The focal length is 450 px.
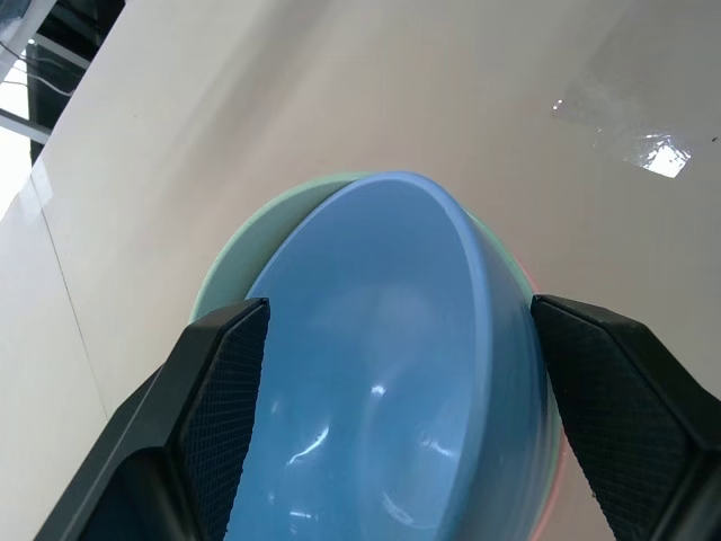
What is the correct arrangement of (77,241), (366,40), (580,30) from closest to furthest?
1. (580,30)
2. (366,40)
3. (77,241)

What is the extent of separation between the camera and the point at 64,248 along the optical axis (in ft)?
1.610

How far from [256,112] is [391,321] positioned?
243 millimetres

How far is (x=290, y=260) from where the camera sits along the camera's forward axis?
0.156 m

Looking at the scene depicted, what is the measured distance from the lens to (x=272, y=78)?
32.9 cm

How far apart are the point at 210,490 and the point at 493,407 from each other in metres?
0.047

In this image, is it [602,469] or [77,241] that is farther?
[77,241]

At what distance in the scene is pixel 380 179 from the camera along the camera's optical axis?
0.398 feet

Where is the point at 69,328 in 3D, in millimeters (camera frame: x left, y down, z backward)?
(285, 55, -430)

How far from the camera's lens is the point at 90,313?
409 mm

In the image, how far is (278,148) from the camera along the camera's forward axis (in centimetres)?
30.4

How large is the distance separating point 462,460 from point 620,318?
0.037 m

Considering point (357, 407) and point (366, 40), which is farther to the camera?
point (366, 40)

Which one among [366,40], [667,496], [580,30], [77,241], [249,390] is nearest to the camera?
[667,496]

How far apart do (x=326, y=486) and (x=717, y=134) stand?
18.8 centimetres

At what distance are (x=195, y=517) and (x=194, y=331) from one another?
0.029 m

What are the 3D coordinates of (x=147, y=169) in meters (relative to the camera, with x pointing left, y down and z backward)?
(0.201, -0.097, -0.414)

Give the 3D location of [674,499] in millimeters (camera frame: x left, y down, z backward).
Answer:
(-43, 31, -60)

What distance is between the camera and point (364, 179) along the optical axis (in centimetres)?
12.9

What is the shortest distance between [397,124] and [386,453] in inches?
7.00

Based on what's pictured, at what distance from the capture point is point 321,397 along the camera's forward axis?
0.158m

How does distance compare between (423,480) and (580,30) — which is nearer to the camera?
(423,480)

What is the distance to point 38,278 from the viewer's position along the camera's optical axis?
1.689ft
